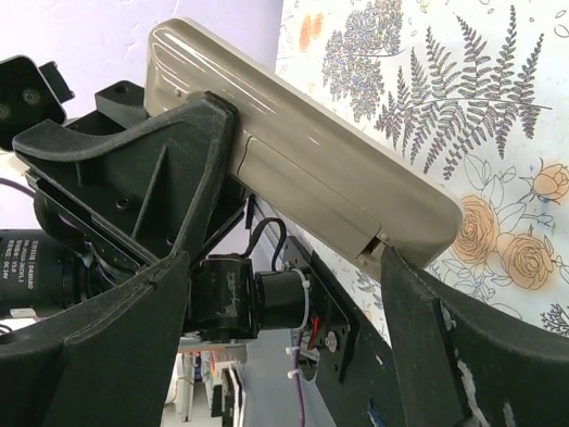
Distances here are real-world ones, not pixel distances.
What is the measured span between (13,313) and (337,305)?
25.6 centimetres

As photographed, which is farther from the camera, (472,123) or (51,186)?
(472,123)

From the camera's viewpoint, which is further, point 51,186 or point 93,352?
point 51,186

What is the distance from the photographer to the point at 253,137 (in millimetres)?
150

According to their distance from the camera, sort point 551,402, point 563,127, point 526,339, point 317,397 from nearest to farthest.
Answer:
point 551,402 → point 526,339 → point 563,127 → point 317,397

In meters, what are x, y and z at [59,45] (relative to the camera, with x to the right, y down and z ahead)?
(-0.308, -0.230, 0.578)

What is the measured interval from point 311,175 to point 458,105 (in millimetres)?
151

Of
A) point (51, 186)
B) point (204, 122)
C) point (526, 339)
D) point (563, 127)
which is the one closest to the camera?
point (526, 339)

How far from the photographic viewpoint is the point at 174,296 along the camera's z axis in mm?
130

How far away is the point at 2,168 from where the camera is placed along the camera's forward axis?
0.23 metres

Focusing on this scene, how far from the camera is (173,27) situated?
15.1cm

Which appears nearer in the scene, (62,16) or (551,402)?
(551,402)

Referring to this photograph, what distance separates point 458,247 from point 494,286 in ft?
0.11

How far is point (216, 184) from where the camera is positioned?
0.542 feet

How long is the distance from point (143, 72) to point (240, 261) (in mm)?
356

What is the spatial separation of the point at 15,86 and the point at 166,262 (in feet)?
0.54

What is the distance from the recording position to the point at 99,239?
0.683ft

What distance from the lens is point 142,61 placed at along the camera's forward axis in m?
0.61

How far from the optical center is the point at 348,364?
387 millimetres

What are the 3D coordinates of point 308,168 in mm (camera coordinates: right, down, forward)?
(8, -15, 146)

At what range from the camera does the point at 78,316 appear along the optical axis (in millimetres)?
90

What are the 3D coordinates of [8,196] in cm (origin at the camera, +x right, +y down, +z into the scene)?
(-42.4, -2.7, 65.3)
